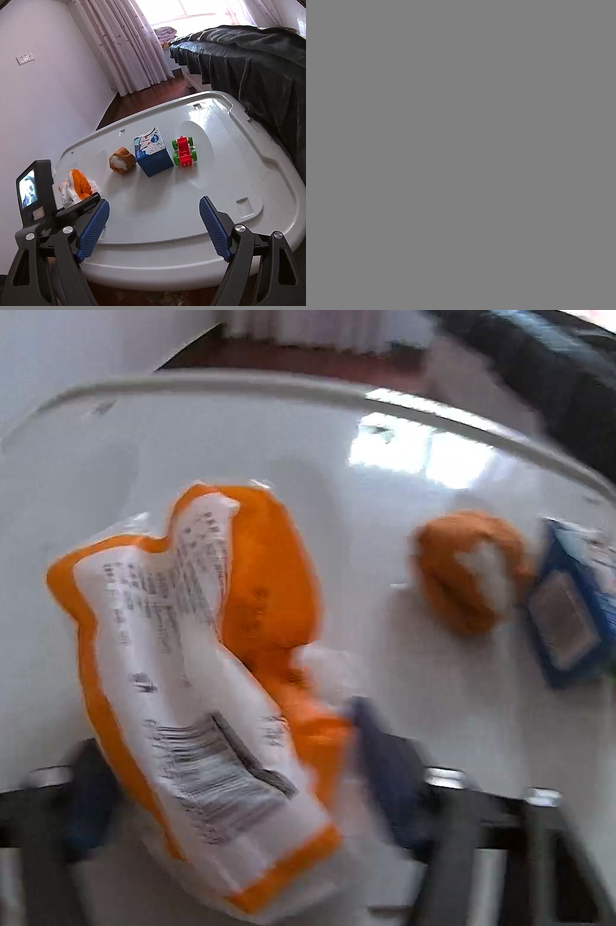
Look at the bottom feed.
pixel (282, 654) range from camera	9 centimetres
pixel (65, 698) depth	11 centimetres
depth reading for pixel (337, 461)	21 centimetres
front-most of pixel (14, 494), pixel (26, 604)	Pixel (26, 604)
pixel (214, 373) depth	27 centimetres
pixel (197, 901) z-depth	8 centimetres
